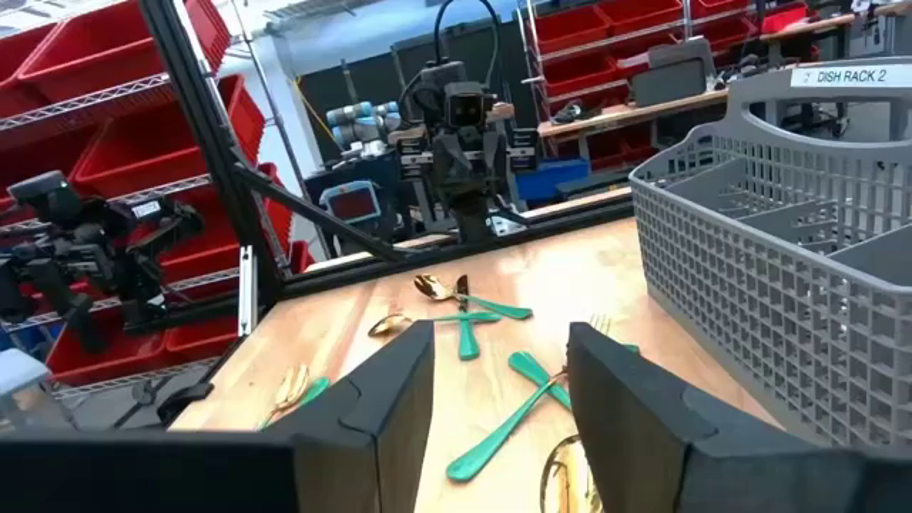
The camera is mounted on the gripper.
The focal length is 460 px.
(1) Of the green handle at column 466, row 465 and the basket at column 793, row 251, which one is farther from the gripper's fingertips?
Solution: the green handle
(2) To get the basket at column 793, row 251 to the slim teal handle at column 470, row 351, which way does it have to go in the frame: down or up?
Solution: down
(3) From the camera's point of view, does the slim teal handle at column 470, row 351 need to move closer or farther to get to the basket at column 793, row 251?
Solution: closer
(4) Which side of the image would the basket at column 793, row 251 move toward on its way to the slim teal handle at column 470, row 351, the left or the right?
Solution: left
